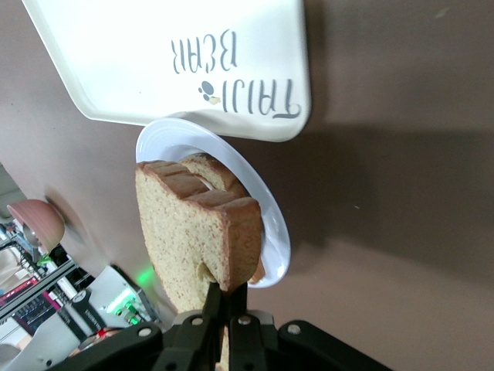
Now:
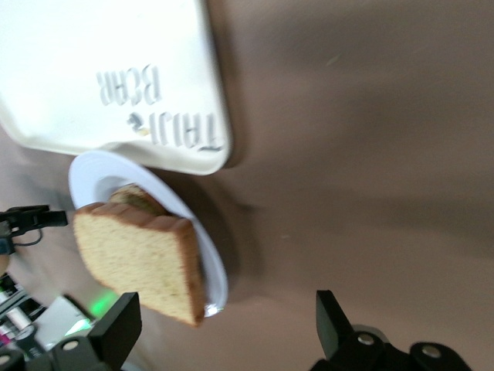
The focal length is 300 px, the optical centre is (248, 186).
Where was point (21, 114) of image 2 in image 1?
[89, 88]
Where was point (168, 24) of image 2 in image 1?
out of view
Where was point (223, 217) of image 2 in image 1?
[289, 187]
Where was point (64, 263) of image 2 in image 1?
[115, 235]
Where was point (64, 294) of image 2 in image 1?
[112, 264]
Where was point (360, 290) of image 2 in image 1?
[434, 264]
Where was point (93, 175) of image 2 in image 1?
[160, 143]
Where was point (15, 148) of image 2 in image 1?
[79, 121]
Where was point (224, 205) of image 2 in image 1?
[291, 174]
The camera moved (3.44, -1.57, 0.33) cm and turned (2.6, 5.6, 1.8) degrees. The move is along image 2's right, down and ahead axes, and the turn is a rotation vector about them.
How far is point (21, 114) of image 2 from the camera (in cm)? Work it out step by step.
In image 1: (89, 88)
Lens distortion: small
With the camera's turn undone = (89, 88) rotated by (-2.6, -5.6, -1.8) degrees = (49, 103)
Shift in x = 49 - 21 = 28 px
Pixels from centre = 49 - 248 = -199 px
Depth = (focal length * move right - pixels from centre * move ahead) / shift = (300 * 3.44 - (-199) * 0.33) / 28 = (1032 - (-65.67)) / 28 = 1097.67 / 28 = 39.2 cm
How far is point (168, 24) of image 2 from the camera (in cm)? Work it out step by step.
In image 1: out of view, so can't triangulate
Depth ~ 19.9 cm
